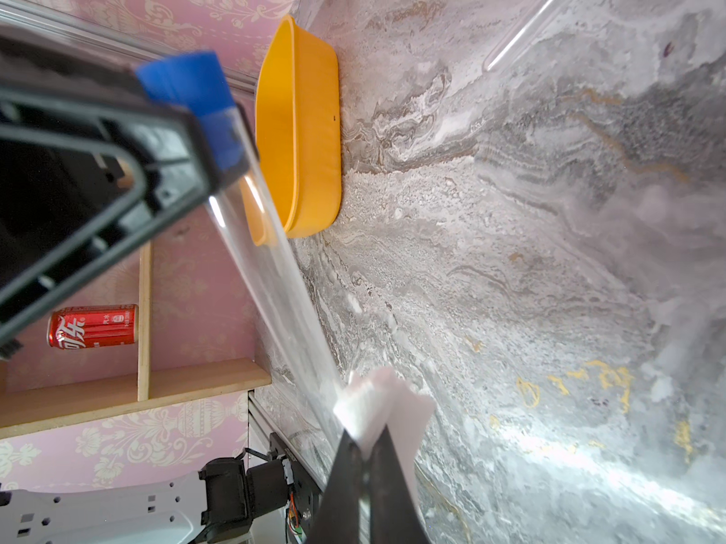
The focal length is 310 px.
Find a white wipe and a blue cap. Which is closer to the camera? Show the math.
White wipe: pixel (377, 401), depth ≈ 8.2 cm
Blue cap: pixel (183, 80), depth ≈ 5.8 cm
Comparison: 5.8 < 8.2
Answer: blue cap
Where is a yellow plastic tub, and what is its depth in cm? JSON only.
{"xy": [298, 80], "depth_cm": 33.3}
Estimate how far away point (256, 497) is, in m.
0.444
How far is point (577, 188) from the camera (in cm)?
16.1
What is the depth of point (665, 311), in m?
0.132
